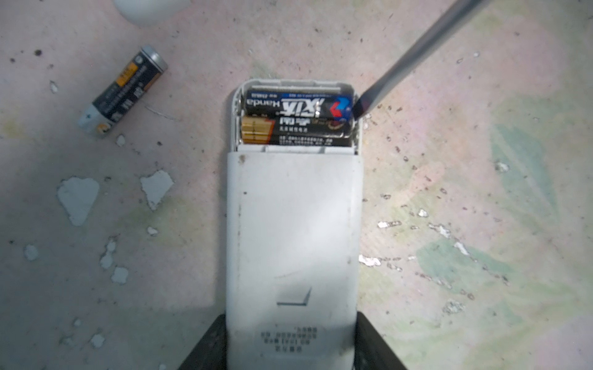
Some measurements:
**Depth estimate for point (355, 138), please. Give it in inches. Roughly is fine.**
3 inches

**Would you say point (120, 15) sits under 8.2 inches away from the camera? True or false?**
True

**Checking: how far is point (515, 218) from point (217, 55)? Give it in inches. Roughly is fine.**
6 inches

**please estimate depth for point (266, 348)
Give it in inches. Roughly is fine.**
3 inches

**Along the viewing direction, how far away is point (217, 55)? Give it in inches. Roughly is fine.**
4 inches

**Find the distance between point (515, 218) and the camera. Give it in inches. Roughly is fine.**
4 inches

**Please compute the straight-line distance between point (355, 138) and point (345, 283). Give it in inches. Roughly is fine.**
2 inches

**Straight-line distance, point (346, 52) to point (120, 15)? Give it in inches. Roughly is fine.**
4 inches

